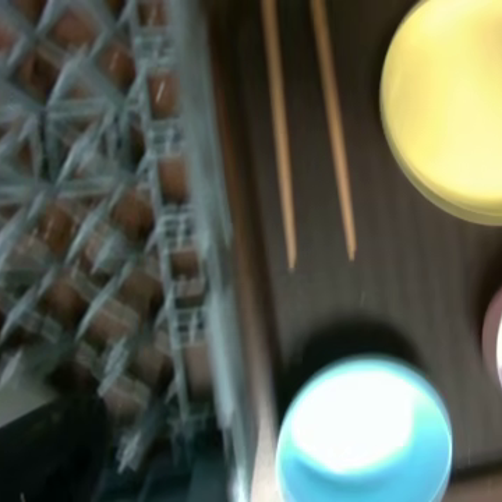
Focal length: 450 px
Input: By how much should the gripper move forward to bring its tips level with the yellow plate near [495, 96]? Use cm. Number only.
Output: 30.5
